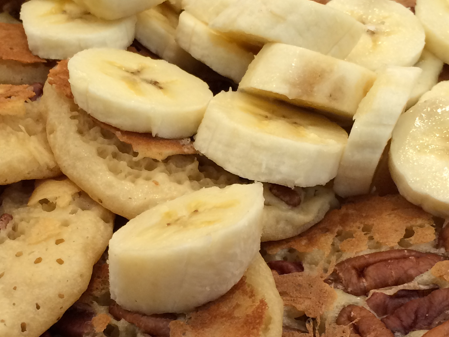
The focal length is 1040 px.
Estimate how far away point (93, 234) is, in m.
0.228
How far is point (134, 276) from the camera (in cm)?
21.1
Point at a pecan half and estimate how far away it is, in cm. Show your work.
Location: (382, 269)
Edge pixels: (332, 279), (443, 258)
Size in the image = sqrt((443 - 332)^2 + (279 - 258)^2) = 113 px
Actual size ≈ 2.5 cm
Depth = focal length * actual size / size in the image = 1040 * 2.5 / 113 = 23.0 cm
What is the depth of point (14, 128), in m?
0.245
